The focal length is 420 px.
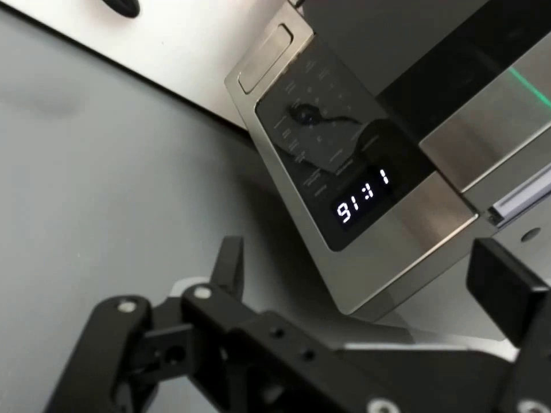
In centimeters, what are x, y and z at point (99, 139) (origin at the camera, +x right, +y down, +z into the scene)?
(-15.4, -5.9, 37.1)

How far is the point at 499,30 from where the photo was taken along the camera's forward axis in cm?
21.8

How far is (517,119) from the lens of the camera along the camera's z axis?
0.658 feet

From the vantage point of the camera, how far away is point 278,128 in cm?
34.8

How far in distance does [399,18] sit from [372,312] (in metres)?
0.189

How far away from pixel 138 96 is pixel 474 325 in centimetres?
39.0

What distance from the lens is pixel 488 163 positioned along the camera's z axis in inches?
8.06

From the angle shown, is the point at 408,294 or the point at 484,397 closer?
the point at 484,397

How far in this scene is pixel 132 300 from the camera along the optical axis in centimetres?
10.8

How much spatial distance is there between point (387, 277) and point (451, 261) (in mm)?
41

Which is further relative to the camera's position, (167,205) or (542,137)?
(167,205)

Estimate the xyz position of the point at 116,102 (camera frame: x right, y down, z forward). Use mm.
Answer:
(-153, -100, 406)

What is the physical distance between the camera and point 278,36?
0.380 metres

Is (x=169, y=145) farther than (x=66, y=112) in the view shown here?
Yes

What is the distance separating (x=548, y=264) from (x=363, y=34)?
0.232 metres

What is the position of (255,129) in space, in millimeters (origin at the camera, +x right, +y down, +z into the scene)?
(-18, -67, 366)

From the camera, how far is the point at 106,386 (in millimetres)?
81

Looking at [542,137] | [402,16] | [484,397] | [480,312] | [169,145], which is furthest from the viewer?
[169,145]

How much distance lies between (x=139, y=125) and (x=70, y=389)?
1.183 ft

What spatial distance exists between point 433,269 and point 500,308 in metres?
0.119

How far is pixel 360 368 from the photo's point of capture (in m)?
0.080

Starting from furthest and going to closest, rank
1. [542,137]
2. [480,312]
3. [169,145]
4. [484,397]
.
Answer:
[169,145] > [480,312] > [542,137] > [484,397]

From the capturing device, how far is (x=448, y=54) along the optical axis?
0.771 feet
